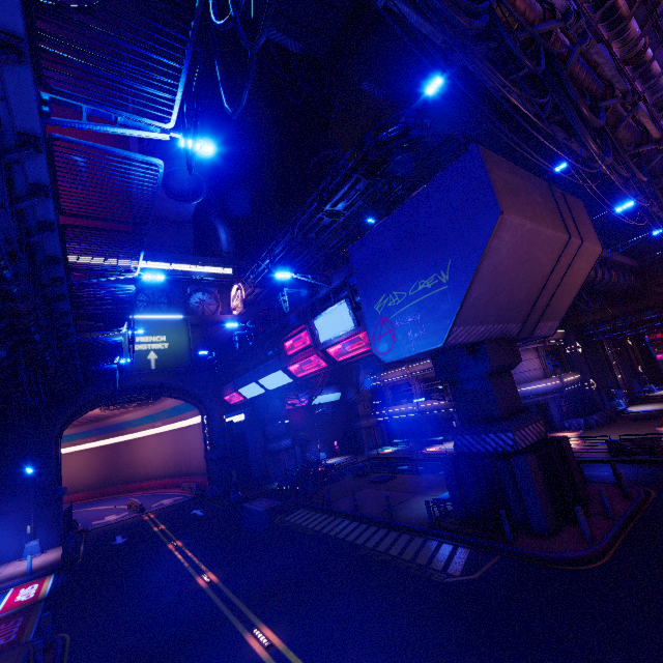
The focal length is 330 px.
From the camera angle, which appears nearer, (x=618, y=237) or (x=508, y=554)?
(x=508, y=554)

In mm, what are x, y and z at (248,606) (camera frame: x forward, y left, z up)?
(11688, 2940, -9697)

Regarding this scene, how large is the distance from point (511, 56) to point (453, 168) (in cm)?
332

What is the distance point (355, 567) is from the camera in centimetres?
1293

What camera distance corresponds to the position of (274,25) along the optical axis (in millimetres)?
11539

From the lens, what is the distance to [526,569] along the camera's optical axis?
10523 millimetres

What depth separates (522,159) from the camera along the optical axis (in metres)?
21.7

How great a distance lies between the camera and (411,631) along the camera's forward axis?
8.82m

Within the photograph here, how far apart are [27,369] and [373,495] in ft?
67.8

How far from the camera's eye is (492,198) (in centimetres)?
1081

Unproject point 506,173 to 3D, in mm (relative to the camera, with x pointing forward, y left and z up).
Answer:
(12070, -6356, 5752)

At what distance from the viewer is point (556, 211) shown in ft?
46.4

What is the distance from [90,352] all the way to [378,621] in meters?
22.0

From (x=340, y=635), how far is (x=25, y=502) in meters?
28.1

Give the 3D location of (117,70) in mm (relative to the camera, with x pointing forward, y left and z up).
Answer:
(48906, 31560, 38437)

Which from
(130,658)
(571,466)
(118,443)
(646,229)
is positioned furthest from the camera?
(118,443)

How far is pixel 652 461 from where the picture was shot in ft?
57.4

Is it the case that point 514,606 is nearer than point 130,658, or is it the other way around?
point 514,606

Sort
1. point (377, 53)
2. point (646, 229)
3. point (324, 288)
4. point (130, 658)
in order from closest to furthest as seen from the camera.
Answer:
point (130, 658), point (377, 53), point (324, 288), point (646, 229)

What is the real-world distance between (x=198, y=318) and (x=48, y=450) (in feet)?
55.0

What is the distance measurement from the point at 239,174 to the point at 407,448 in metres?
58.3

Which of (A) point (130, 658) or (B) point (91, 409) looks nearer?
(A) point (130, 658)

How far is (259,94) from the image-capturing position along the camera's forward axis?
214 ft
